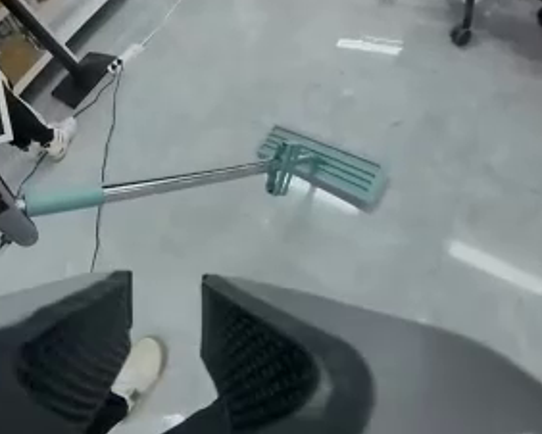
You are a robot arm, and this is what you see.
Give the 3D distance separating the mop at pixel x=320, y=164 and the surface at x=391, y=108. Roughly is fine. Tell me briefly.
About 27cm apart.
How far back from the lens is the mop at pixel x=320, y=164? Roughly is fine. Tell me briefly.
77cm or so.
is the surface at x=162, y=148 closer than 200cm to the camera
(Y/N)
Y
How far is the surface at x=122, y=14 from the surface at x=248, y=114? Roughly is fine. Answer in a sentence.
I'd say 138cm.
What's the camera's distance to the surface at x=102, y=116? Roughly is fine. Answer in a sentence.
Its depth is about 102cm.
